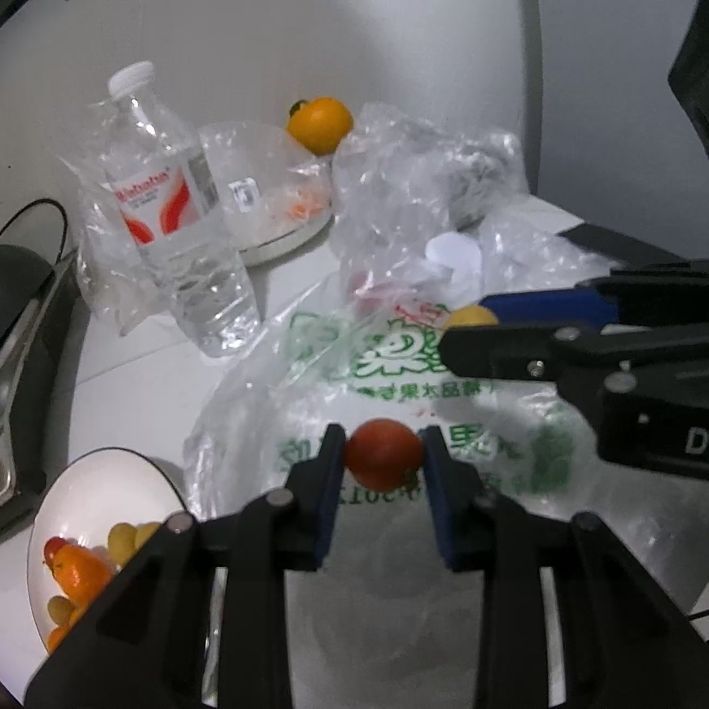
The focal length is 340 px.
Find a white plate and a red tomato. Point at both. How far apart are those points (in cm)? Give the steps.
White plate: at (112, 486), depth ≈ 15.1 cm
Red tomato: at (382, 454), depth ≈ 10.9 cm
Difference across the image ≈ 18.3 cm
Depth difference = 15.1 - 10.9 = 4.2 cm
Straight-line distance = √(difference across the image² + depth difference²) = √(18.3² + 4.2²) = 18.8 cm
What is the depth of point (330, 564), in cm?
13.8
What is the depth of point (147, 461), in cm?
14.8
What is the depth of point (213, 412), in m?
0.143
